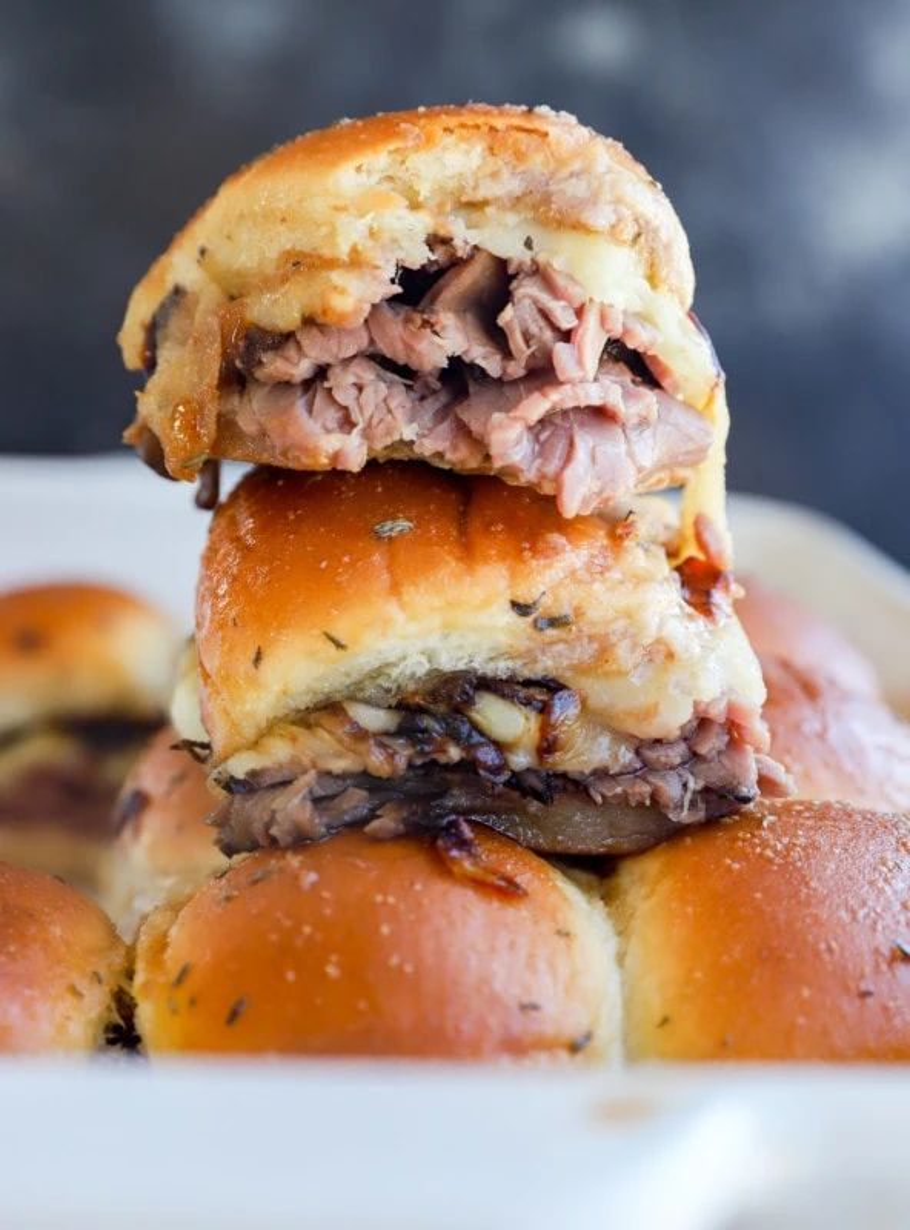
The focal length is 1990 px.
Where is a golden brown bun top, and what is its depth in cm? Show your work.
Pixel: (441, 601)
Opposite edges: (202, 583), (737, 624)
Span in the image = sqrt((737 - 202)**2 + (624 - 583)**2) = 537 px
Actual span ~ 6.3 cm
Depth = focal length * actual span / span in the image = 1990 * 6.3 / 537 = 23.3 cm
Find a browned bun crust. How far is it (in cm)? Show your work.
Pixel: (383, 225)
Opposite edges: (125, 322), (646, 174)
Span in the image = sqrt((646 - 125)**2 + (322 - 174)**2) = 542 px
Actual span ~ 6.5 cm
Depth = focal length * actual span / span in the image = 1990 * 6.5 / 542 = 23.9 cm
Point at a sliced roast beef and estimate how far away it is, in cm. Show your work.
Pixel: (484, 778)
Opposite edges: (226, 783), (780, 774)
Span in the image = sqrt((780 - 226)**2 + (783 - 774)**2) = 554 px
Actual span ~ 6.6 cm
Depth = focal length * actual span / span in the image = 1990 * 6.6 / 554 = 23.7 cm
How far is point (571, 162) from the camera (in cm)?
23.5
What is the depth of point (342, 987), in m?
0.213
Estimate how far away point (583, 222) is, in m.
0.235
